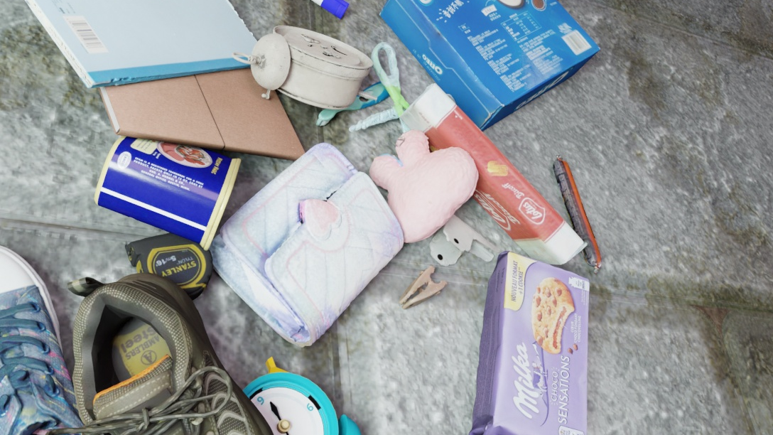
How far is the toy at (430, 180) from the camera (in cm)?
64.3
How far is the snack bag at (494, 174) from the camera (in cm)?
67.5
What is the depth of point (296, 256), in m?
0.542
